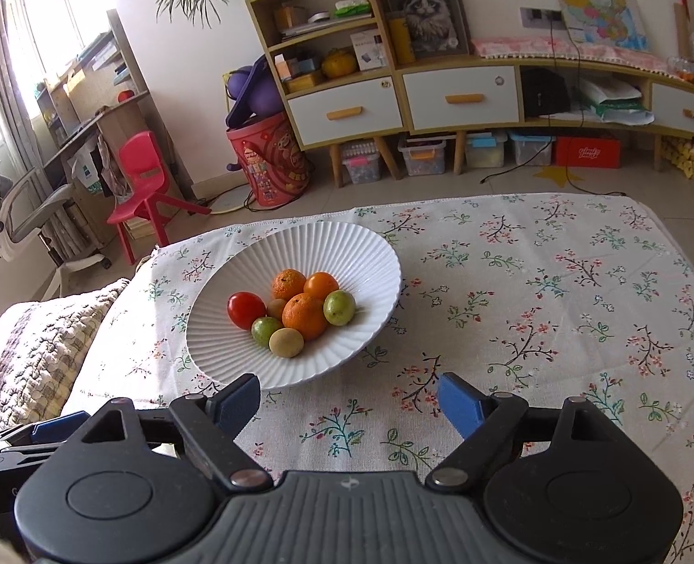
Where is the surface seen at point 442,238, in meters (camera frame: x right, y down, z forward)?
(0.109, -0.050, 0.378)

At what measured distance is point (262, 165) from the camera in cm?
122.5

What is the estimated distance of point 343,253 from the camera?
35.2 cm

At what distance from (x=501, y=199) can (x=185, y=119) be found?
62.52 inches

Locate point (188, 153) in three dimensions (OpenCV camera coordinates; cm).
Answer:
(-82.5, -68.1, 156.0)

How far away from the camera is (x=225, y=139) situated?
1.476m

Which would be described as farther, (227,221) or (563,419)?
(227,221)

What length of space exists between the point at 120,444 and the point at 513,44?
1291 mm

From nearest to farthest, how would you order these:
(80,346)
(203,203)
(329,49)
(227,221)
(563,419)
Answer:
(563,419)
(80,346)
(329,49)
(227,221)
(203,203)

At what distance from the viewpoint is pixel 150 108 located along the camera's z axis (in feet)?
4.583

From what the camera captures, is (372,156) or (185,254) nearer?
(185,254)

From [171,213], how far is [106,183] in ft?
1.361

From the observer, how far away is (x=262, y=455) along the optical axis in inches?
9.21

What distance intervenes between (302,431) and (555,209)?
0.385 metres

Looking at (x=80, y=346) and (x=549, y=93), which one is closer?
(x=80, y=346)

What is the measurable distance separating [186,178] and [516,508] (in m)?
1.967

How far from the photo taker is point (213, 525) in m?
0.041

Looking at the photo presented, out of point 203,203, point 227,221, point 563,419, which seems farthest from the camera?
point 203,203

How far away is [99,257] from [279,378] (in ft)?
5.761

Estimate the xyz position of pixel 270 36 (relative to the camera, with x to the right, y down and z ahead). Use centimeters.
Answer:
(-25.8, -84.3, 92.4)

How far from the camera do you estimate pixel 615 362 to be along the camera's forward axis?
0.674 ft

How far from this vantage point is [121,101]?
1.313 meters

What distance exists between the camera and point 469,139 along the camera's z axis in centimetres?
106.3
